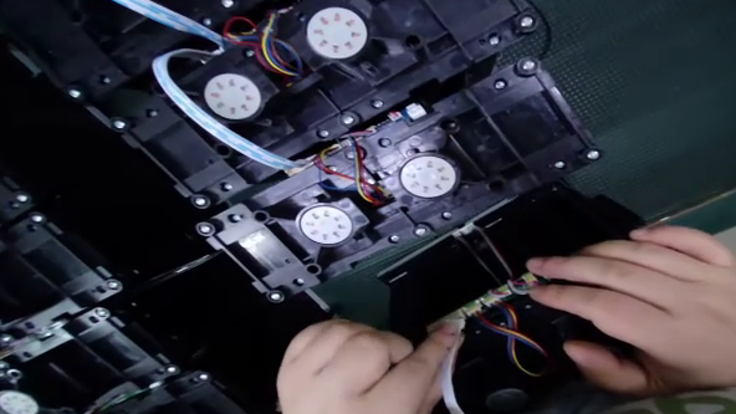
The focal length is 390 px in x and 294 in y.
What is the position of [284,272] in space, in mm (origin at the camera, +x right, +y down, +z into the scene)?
(-46, 50, 239)

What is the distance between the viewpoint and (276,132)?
0.199 m

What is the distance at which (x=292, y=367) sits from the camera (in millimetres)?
190

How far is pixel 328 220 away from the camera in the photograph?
0.611 feet

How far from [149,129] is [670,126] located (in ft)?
1.188

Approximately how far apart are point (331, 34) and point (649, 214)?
1.004 feet

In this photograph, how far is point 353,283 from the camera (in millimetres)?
409

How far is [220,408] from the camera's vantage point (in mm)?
275

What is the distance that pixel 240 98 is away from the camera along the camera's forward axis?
18.1cm

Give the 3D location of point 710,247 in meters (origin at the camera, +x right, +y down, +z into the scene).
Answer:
(0.153, 0.024, 0.150)

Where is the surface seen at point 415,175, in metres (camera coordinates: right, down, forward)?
(0.021, -0.018, 0.169)

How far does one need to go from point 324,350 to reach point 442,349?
5.5 cm

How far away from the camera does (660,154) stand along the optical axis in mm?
292

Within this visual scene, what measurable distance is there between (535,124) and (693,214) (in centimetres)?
23.4

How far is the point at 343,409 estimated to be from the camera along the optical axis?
163mm

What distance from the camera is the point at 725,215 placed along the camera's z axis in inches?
11.19
